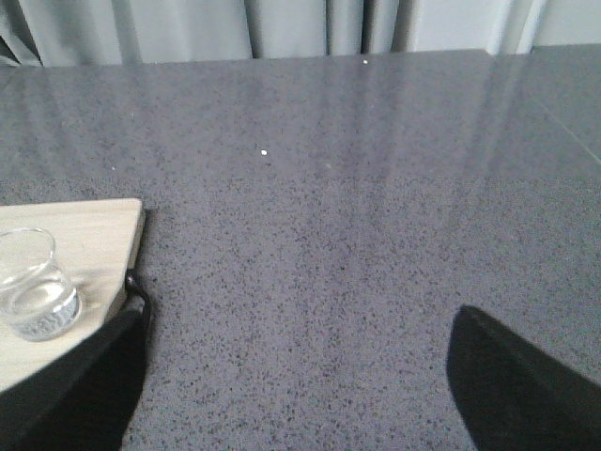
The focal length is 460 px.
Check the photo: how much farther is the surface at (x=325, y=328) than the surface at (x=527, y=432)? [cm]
24.5
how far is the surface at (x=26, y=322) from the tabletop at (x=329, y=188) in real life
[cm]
27.0
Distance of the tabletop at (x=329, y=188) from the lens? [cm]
44.7
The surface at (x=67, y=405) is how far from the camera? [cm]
7.8
